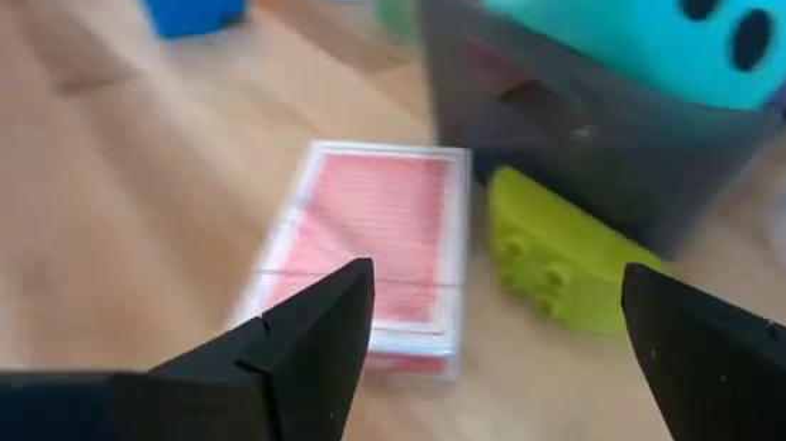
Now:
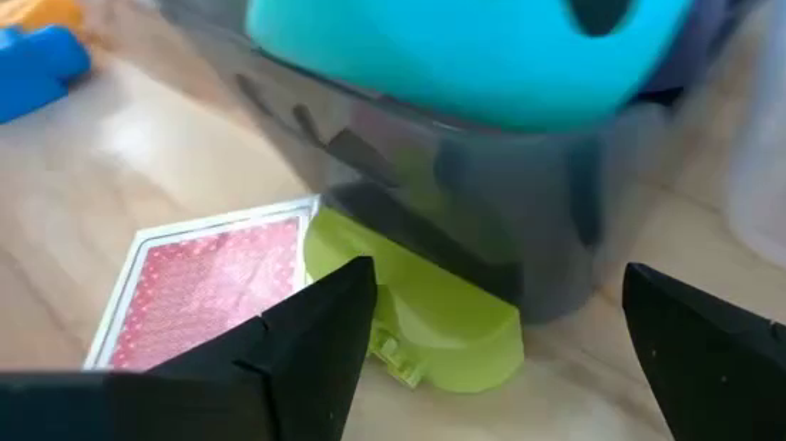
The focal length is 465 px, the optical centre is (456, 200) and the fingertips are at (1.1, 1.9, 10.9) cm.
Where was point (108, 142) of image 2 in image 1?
[257, 73]
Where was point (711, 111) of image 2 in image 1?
[765, 170]
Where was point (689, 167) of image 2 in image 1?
[743, 205]
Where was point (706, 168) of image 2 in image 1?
[756, 209]
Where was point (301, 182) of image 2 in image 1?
[434, 134]
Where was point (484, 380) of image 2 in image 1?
[610, 323]
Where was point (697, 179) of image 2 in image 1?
[746, 216]
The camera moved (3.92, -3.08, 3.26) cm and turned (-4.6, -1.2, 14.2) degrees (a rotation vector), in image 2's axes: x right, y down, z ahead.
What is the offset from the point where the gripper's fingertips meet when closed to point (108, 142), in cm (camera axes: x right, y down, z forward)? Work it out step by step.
In image 1: (257, 73)
Lens distortion: small
Corrected for the turn = (257, 73) rotated by (4.6, 1.2, -14.2) degrees = (234, 86)
Disparity in x = 234 - 108 = 126 px
Pixels from centre = 234 - 456 = -222 px
Depth = (focal length * move right - pixels from centre * move ahead) / disparity = (465 * 3.92 - (-222) * 3.26) / 126 = (1822.8 - (-723.72)) / 126 = 2546.52 / 126 = 20.2 cm
Right of the camera: about -15.3 cm
Down from the camera: about -2.6 cm
Offset = (right, down, depth) - fingertips = (-15.3, -2.6, 20.2) - (1.1, 1.9, 10.9) = (-16.4, -4.5, 9.3) cm
Between the fingers? no
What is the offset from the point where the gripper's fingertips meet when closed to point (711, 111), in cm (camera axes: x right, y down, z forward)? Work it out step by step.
In image 1: (765, 170)
Lens distortion: small
Corrected for the turn = (765, 170) rotated by (4.6, 1.2, -14.2) degrees = (762, 53)
Disparity in y = 53 - 111 = -58 px
Pixels from centre = 53 - 200 = -147 px
Depth = (focal length * move down - pixels from centre * move ahead) / disparity = (465 * (-3.08) - (-147) * 3.26) / (-58) = (-1432.2 - (-479.22)) / (-58) = -952.98 / (-58) = 16.4 cm
Right of the camera = (x - centre x) * depth / focal length = (711 - 456) * 16.4 / 465 = 9.0 cm
Down from the camera = (y - centre y) * depth / focal length = (111 - 200) * 16.4 / 465 = -3.1 cm
Offset = (right, down, depth) - fingertips = (9.0, -3.1, 16.4) - (1.1, 1.9, 10.9) = (7.9, -5.0, 5.5) cm
Between the fingers? no
